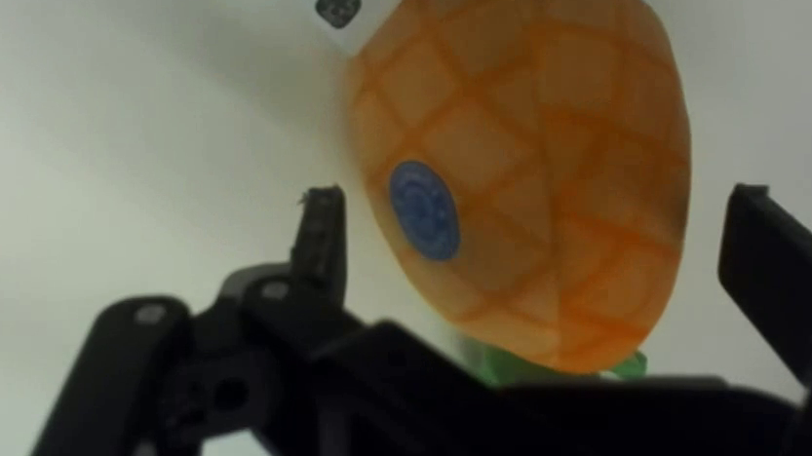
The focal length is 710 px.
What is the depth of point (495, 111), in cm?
14.0
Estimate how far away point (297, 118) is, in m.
0.20
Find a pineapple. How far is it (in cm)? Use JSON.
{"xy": [536, 136], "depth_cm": 13.8}
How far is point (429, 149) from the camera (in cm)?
14.9
